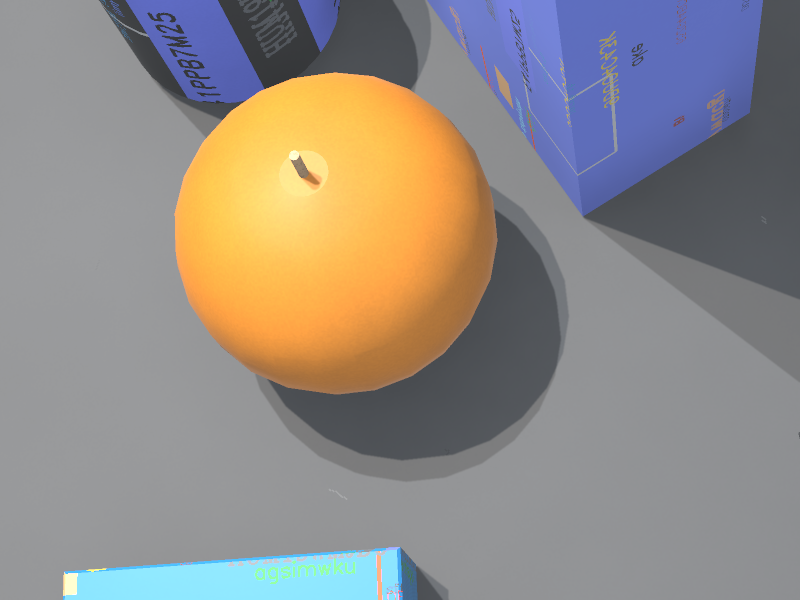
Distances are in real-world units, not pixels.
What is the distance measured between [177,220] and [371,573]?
4.01 inches

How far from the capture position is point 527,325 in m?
0.422

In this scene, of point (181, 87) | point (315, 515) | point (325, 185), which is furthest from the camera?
point (181, 87)

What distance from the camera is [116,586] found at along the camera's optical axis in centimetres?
38.8

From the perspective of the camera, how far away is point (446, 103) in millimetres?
449

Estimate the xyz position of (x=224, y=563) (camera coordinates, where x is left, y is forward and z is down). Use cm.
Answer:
(4.5, 38.5, 6.7)

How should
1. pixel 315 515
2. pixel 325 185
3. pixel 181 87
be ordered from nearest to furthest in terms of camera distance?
pixel 325 185 < pixel 315 515 < pixel 181 87

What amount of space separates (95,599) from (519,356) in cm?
13.1

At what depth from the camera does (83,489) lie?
427 millimetres

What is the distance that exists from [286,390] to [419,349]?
0.063 meters

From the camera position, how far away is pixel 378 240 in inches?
14.14

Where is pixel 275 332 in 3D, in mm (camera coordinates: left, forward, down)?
(30, 368, 8)

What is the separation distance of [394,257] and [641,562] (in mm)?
107

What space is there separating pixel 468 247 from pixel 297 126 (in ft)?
0.168

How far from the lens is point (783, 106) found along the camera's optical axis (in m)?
0.432

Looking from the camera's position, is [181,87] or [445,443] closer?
[445,443]

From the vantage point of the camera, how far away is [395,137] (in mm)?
368

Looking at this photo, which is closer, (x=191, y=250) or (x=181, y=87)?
(x=191, y=250)

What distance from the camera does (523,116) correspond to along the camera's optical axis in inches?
16.75

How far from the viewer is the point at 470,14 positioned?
412 mm

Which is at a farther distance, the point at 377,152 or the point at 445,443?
the point at 445,443

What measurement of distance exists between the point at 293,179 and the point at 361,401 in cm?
8.4

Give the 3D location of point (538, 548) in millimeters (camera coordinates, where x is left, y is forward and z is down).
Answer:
(-37, 401, 66)
